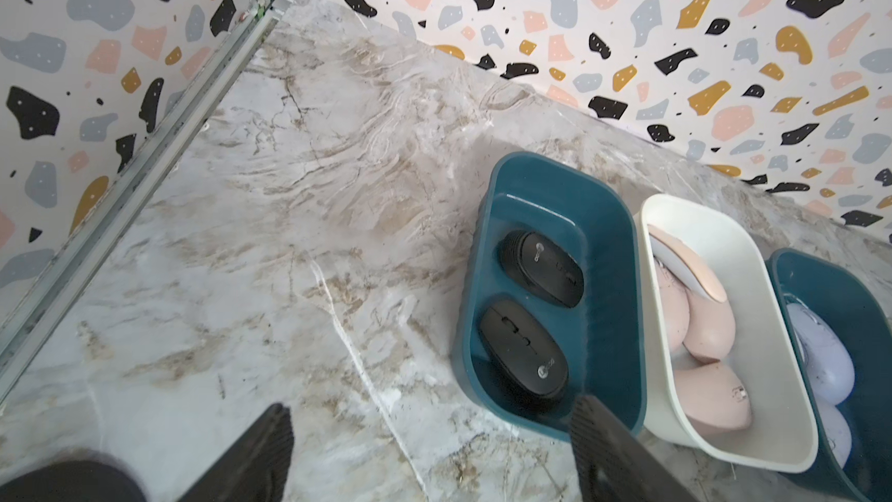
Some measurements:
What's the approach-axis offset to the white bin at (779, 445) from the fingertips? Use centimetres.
The white bin at (779, 445): 13.8 cm.
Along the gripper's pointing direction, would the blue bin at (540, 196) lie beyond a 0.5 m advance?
No.
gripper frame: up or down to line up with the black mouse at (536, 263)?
It's down in the gripper's frame.
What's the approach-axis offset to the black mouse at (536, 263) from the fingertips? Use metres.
It's 0.237 m.
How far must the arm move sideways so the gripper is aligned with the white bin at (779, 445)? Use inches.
Looks like 13.0 in right.
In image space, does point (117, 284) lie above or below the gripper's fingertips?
In the photo, point (117, 284) is above the gripper's fingertips.
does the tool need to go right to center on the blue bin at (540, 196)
Yes.
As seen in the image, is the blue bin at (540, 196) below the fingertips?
No.
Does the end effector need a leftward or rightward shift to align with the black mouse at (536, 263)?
For the black mouse at (536, 263), it's right.
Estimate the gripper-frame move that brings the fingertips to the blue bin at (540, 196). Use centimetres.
Go 13.4 cm right, 7.0 cm down and 30.9 cm forward.
